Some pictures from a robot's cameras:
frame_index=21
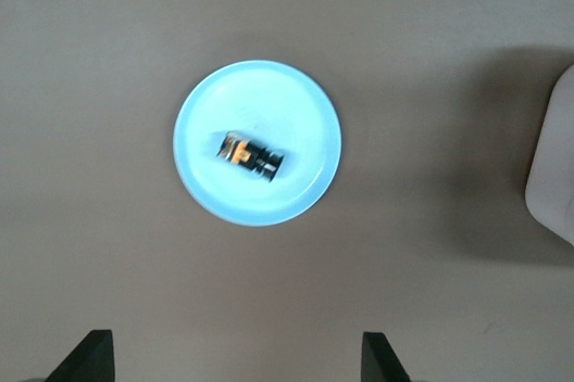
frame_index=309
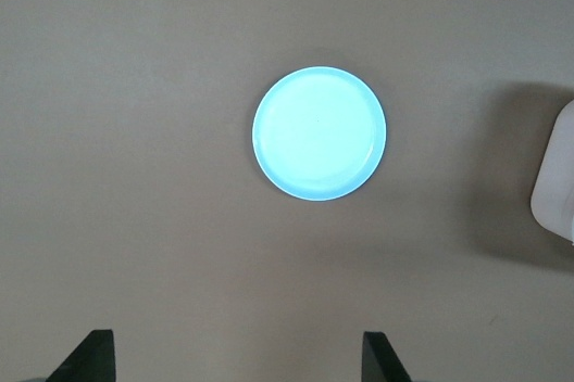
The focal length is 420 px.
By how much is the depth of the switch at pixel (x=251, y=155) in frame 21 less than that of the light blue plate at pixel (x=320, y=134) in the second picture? 14.5 cm
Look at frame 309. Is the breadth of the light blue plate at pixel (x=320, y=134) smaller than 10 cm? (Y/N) N
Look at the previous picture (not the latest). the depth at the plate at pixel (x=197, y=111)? around 46.9 cm
